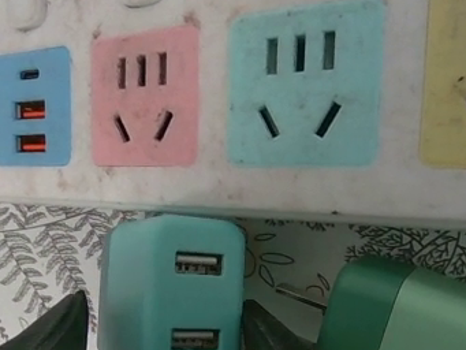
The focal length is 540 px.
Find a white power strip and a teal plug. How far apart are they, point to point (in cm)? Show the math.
White power strip: at (201, 45), depth ≈ 12.7 cm
Teal plug: at (171, 279), depth ≈ 12.7 cm
Offset across the image ≈ 5.6 cm
Depth offset = 12.7 − 12.7 = 0.0 cm
Straight-line distance = √(offset across the image² + depth offset²) = √(5.6² + 0.0²) = 5.6 cm
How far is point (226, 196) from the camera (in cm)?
12.8
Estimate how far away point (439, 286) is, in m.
0.110
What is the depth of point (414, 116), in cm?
10.3
